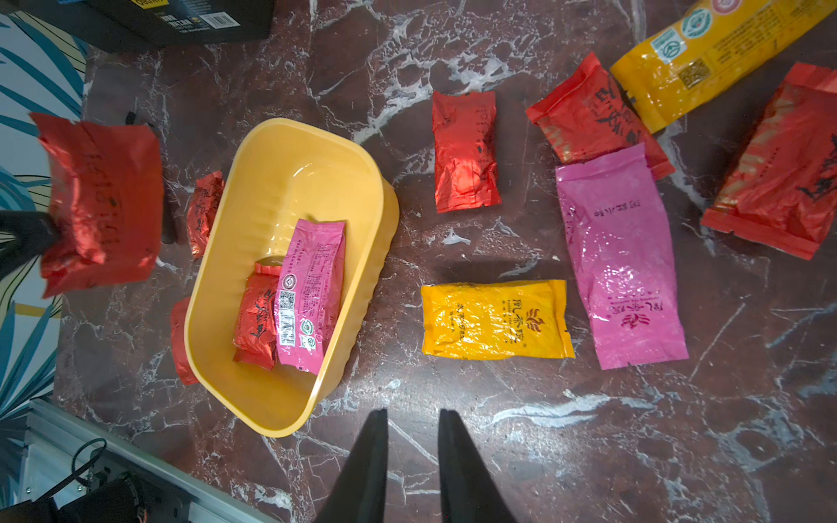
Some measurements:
Query: Splitting the image down the middle, would the right piece hold less or more of the red tea bag at 588,124 than the left piece?
Result: More.
Query: Hit the pink tea bag at 617,231 from its left side, as seen in the image: would it move toward the picture's middle?
Result: No.
Query: If this image were projected onto a see-through screen, is the red tea bag at 588,124 on the right or left for viewers behind the screen?
Result: Left.
